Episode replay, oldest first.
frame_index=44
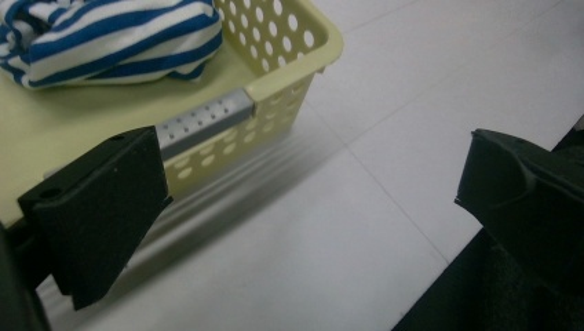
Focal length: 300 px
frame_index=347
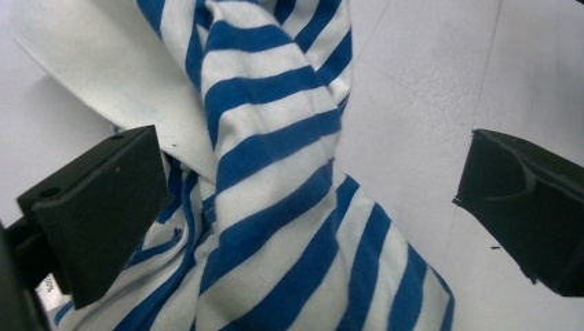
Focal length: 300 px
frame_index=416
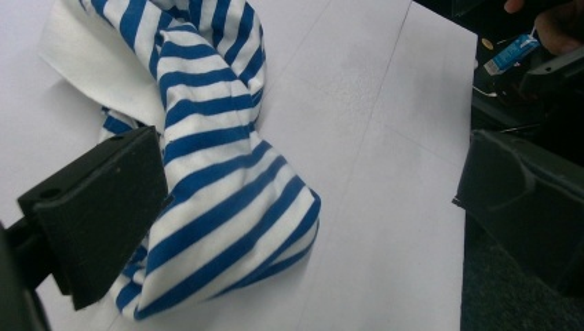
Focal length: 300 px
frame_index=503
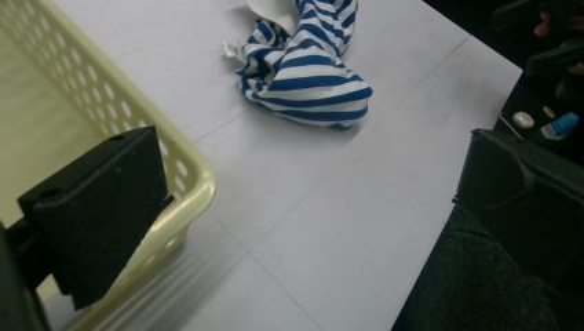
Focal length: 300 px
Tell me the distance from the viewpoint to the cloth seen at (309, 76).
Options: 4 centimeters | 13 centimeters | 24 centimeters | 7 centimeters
24 centimeters
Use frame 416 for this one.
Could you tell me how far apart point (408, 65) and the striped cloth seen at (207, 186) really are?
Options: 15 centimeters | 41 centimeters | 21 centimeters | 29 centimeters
29 centimeters
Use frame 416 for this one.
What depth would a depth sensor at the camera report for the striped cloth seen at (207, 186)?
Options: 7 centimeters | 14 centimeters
14 centimeters
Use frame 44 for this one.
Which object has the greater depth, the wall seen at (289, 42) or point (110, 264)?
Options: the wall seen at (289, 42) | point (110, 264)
the wall seen at (289, 42)
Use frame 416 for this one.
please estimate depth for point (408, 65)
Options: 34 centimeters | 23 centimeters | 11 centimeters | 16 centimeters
34 centimeters
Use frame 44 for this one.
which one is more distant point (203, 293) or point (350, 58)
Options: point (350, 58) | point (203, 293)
point (350, 58)
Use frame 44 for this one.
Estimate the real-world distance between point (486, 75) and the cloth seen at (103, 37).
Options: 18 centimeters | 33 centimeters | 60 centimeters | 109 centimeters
33 centimeters
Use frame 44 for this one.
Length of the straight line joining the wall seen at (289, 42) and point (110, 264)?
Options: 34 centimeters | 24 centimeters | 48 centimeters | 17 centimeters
17 centimeters
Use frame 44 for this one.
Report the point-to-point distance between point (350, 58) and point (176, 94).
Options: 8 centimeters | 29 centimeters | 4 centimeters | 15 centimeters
15 centimeters
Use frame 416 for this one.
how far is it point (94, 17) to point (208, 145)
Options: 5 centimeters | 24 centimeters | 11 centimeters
11 centimeters
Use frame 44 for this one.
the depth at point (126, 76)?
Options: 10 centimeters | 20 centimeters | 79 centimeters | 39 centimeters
20 centimeters
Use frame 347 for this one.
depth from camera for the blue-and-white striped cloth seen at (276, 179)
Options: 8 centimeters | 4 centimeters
8 centimeters
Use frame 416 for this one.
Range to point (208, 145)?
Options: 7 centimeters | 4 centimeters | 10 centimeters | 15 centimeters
15 centimeters
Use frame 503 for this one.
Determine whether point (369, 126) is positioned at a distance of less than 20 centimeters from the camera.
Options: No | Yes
No
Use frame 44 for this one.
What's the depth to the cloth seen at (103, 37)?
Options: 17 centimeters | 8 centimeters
17 centimeters
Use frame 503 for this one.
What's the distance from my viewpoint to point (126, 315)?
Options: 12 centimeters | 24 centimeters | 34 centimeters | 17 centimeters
17 centimeters
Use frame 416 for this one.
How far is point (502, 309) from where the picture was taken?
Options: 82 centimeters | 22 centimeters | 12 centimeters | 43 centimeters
22 centimeters
